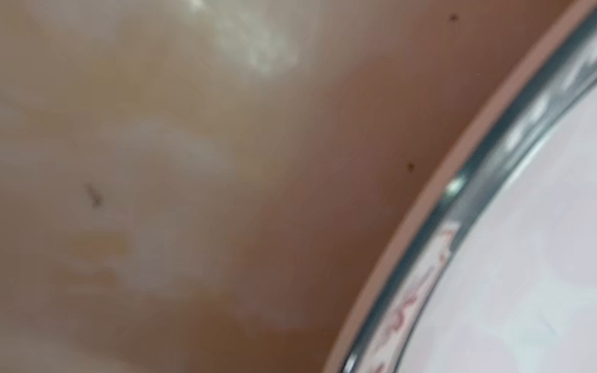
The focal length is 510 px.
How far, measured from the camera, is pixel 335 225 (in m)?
0.077

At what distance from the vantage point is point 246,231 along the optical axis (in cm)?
7.0

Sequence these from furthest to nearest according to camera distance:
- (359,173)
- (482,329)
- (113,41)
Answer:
(482,329), (359,173), (113,41)

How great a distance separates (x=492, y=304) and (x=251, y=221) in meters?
0.052

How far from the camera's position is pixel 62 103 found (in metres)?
0.053

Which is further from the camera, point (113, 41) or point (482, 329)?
point (482, 329)

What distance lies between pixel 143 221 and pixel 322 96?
0.088 feet

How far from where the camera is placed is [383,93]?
69 mm

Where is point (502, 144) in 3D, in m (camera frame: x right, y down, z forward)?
(0.025, -0.005, 0.061)

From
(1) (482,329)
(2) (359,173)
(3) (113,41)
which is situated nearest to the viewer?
(3) (113,41)

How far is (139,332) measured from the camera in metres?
0.071

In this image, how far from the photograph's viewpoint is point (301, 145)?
67 mm

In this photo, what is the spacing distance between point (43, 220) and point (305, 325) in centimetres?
4.4

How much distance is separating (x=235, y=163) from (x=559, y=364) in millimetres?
100

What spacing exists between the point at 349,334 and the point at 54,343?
3.9cm

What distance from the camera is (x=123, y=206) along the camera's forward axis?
0.061m

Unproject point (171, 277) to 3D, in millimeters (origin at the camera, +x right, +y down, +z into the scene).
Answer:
(-17, 12, 69)

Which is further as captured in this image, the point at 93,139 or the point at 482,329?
the point at 482,329

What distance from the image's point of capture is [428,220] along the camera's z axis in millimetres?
65

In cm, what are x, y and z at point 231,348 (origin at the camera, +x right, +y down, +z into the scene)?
(-1.0, 2.4, 8.0)

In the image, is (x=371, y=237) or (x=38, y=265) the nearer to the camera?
(x=38, y=265)

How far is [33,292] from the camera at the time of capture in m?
0.062

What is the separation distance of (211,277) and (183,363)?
1.5cm
